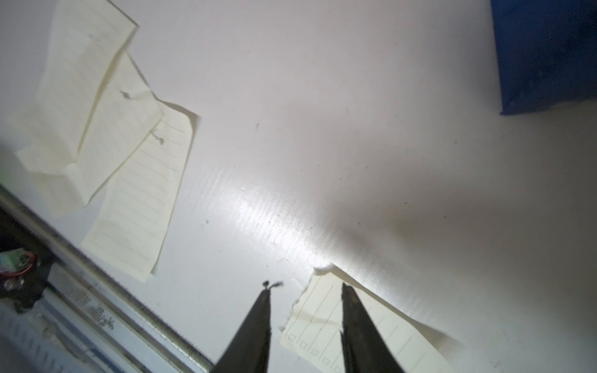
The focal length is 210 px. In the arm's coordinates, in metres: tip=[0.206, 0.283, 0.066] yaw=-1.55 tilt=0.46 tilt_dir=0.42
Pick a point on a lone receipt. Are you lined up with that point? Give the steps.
Lone receipt: at (317, 326)
Where the gripper would land: (320, 252)
Error right in the image ≈ -0.002 m
Error up in the image ≈ -0.054 m
Image right, in the arm's axes = (cos(yaw), sin(yaw)) = (cos(-1.55), sin(-1.55)) = (0.021, -1.000)
Image up, in the arm's axes = (-sin(yaw), cos(yaw)) = (1.000, 0.021)
Move = error right × image right + error up × image up = -0.002 × (0.021, -1.000) + (-0.054) × (1.000, 0.021) = (-0.054, 0.001) m
New position = tip + move = (0.206, 0.283) + (-0.054, 0.001) = (0.152, 0.284) m
Distance to move = √((-0.054)² + 0.001²) = 0.054 m
Lined up (within 0.02 m)? 0.054 ≥ 0.02, so no
